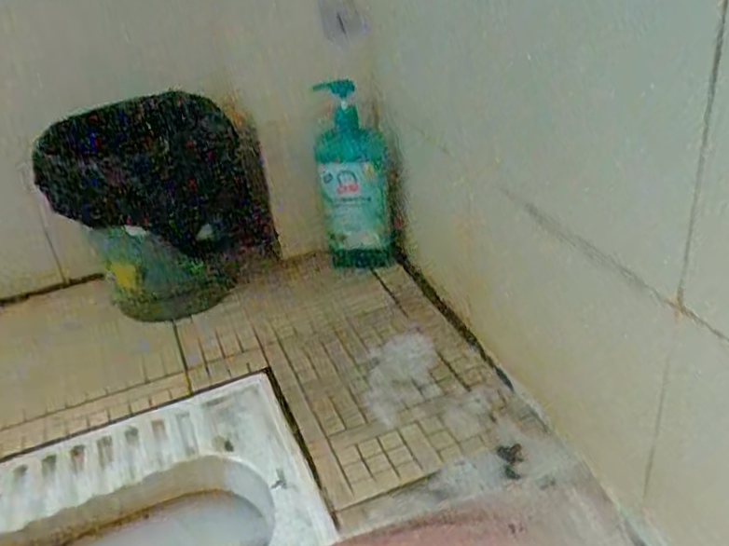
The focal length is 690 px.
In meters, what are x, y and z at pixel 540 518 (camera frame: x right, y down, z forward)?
(0.163, 0.228, 0.641)

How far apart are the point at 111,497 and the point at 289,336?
31.4 centimetres

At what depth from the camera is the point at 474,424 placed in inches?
29.84

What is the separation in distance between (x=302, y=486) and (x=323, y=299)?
36.3 cm

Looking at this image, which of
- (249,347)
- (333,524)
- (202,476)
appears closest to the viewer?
(333,524)

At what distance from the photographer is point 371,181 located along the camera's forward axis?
994mm

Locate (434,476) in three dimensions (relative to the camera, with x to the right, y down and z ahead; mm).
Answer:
(72, 207, 701)

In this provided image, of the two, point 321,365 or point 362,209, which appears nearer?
point 321,365

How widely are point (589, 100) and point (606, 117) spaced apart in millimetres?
41

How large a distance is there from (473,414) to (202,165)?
43.0 cm

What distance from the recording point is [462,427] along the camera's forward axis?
2.482ft

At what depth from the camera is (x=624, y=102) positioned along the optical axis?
986 mm

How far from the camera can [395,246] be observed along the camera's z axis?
105.5 cm

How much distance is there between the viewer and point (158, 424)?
823mm

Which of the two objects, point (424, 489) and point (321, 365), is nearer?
point (424, 489)

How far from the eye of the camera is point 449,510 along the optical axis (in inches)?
26.17

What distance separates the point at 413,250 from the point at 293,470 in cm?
43.5

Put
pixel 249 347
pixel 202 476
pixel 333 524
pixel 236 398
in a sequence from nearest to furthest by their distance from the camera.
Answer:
pixel 333 524
pixel 202 476
pixel 236 398
pixel 249 347

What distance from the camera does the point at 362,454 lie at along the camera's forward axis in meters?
0.74

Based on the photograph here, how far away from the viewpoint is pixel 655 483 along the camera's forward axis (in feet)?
2.05

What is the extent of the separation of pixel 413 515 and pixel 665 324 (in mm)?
309

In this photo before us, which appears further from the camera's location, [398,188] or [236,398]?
[398,188]

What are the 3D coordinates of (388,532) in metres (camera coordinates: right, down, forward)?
(0.022, 0.244, 0.649)
